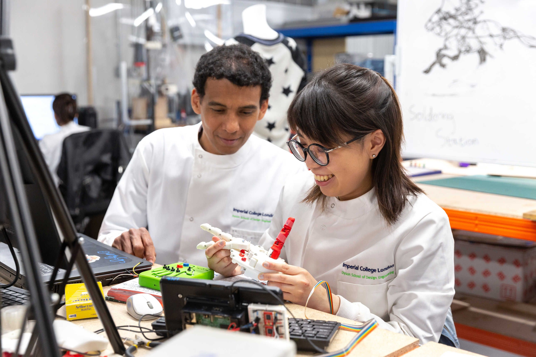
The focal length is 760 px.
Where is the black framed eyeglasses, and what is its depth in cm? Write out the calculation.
Location: (313, 150)
Edges: (290, 150), (364, 135)
Apparent size = √((364 − 290)² + (150 − 135)²) = 76 px
True size ≈ 16.1 cm
Distance from the camera = focal length × true size ÷ apparent size = 760 × 16.1 ÷ 76 = 161.0 cm
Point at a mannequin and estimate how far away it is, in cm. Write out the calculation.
Location: (278, 68)
Edges: (261, 4), (287, 148)
Apparent size = √((287 − 261)² + (148 − 4)²) = 146 px
True size ≈ 54.8 cm
Distance from the camera = focal length × true size ÷ apparent size = 760 × 54.8 ÷ 146 = 285.3 cm
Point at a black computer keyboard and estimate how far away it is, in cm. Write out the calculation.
Location: (312, 333)
Edges: (289, 333), (336, 332)
Apparent size = √((336 − 289)² + (333 − 332)²) = 47 px
True size ≈ 8.0 cm
Distance from the camera = focal length × true size ÷ apparent size = 760 × 8.0 ÷ 47 = 129.4 cm
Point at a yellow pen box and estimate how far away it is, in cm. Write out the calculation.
Location: (79, 302)
Edges: (79, 283), (80, 319)
Apparent size = √((80 − 79)² + (319 − 283)²) = 36 px
True size ≈ 6.6 cm
Distance from the camera = focal length × true size ÷ apparent size = 760 × 6.6 ÷ 36 = 139.3 cm
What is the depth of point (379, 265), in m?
1.63
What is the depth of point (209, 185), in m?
2.09
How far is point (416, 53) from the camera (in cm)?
271.8
